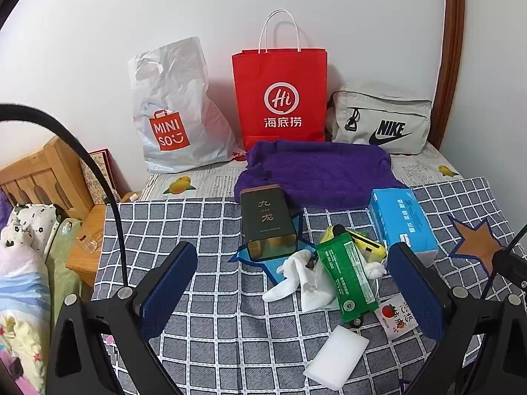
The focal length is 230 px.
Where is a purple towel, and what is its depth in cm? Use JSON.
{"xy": [333, 176], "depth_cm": 54.1}
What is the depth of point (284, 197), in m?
0.40
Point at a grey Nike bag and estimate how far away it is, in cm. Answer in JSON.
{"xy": [384, 115], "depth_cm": 58.6}
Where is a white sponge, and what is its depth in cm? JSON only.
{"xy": [334, 362], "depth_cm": 20.8}
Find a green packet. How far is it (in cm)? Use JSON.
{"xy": [339, 254], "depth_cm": 31.0}
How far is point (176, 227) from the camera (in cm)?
40.5
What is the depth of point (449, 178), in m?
0.54
